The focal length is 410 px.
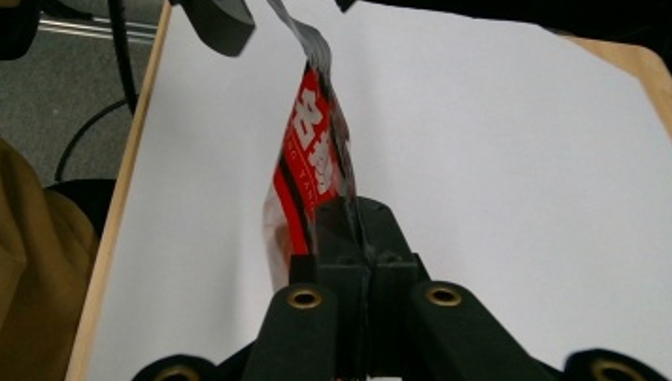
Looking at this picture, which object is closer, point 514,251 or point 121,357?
point 121,357

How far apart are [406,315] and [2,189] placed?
0.296 m

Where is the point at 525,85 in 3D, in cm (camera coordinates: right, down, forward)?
(19.3, -10.6, 43.0)

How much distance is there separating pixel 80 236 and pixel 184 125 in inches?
5.20

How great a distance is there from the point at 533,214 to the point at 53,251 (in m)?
0.366

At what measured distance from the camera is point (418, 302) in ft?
0.229

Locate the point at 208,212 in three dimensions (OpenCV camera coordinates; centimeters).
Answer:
(-9.2, 1.6, 29.1)

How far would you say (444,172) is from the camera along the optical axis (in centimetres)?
35.4

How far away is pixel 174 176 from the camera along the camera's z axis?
299 mm

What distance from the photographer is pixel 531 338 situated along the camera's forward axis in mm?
295

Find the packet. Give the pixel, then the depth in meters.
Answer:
[312,153], 0.120 meters

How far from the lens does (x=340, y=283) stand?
78mm

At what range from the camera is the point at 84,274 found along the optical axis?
290 millimetres

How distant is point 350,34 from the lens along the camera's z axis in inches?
16.24

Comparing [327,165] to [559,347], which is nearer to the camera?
[327,165]

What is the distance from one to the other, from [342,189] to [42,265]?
25.2 cm

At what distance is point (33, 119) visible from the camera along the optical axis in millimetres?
1061

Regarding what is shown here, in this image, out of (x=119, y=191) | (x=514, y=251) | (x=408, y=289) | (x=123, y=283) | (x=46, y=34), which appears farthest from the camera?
(x=46, y=34)
